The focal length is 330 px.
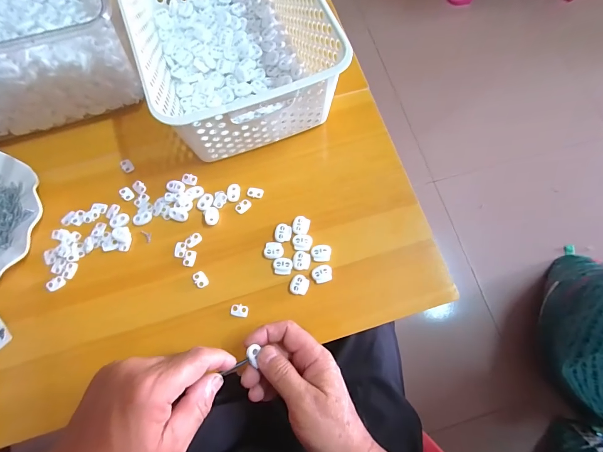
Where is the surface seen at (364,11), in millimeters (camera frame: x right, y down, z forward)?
(250, -857, 1314)

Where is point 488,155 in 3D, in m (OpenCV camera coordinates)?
(0.589, -0.220, 1.035)

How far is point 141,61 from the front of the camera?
0.335 metres

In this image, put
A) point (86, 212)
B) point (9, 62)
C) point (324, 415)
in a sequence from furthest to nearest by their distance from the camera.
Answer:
point (86, 212) → point (9, 62) → point (324, 415)

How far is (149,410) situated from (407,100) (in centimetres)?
133.8

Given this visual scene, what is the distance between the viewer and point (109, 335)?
362mm

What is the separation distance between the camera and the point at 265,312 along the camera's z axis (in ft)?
1.205

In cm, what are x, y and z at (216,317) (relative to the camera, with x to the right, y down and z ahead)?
(-9.4, 10.2, 36.5)

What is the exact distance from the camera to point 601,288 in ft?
2.167

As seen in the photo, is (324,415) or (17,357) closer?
(324,415)

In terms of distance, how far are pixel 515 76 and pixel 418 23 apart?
0.414 m

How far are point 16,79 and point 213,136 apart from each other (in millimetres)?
209

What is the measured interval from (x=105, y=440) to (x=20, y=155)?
1.290 feet

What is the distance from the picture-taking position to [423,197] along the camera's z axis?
3.189 ft

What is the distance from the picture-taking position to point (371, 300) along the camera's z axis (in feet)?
1.222

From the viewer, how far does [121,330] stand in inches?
14.26

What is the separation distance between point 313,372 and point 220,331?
121 mm

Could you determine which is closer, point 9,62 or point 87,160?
point 9,62

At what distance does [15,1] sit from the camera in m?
0.394

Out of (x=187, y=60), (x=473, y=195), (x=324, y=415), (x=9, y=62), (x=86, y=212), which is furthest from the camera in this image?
(x=473, y=195)

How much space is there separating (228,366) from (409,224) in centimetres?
25.1

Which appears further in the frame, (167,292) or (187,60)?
(187,60)

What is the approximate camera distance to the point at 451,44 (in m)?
1.262
